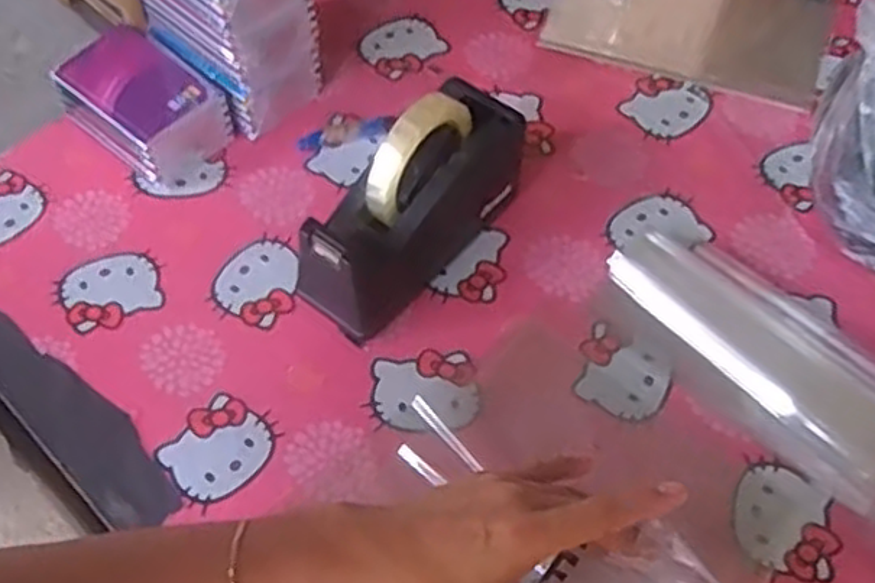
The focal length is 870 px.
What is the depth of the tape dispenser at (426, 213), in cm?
68.0
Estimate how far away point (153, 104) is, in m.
0.741
